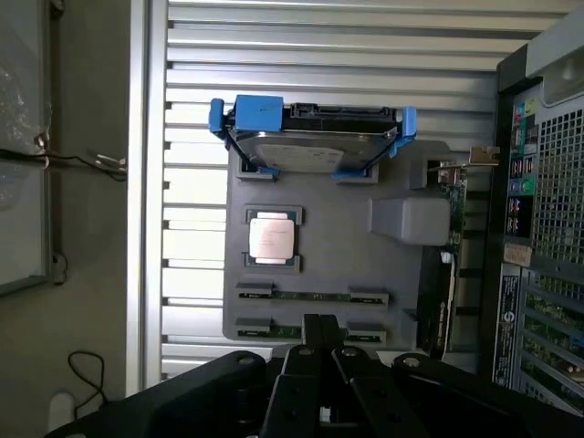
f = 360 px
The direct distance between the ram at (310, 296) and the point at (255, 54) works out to 249 mm.
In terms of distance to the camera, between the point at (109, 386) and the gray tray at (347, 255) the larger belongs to the point at (109, 386).
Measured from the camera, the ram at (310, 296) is 355 mm away.
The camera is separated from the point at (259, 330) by 340 mm.
